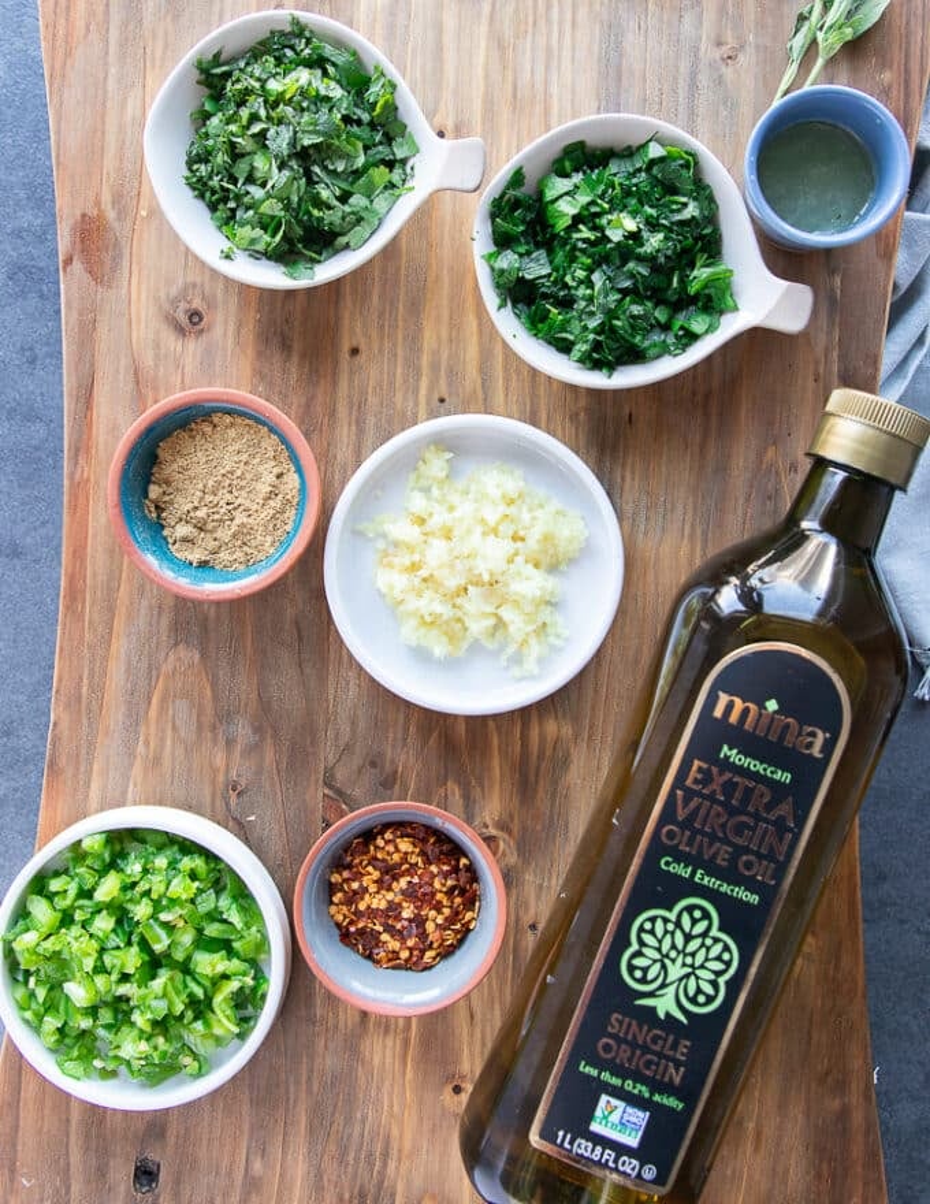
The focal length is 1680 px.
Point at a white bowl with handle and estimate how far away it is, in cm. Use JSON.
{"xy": [735, 234], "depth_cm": 62.6}
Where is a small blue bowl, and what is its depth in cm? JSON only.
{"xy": [151, 531], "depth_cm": 63.7}
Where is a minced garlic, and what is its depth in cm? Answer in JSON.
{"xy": [475, 563], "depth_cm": 63.3}
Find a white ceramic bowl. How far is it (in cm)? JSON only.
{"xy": [193, 210], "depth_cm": 63.4}
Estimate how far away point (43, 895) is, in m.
0.634
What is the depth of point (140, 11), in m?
0.643
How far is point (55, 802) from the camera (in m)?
0.660
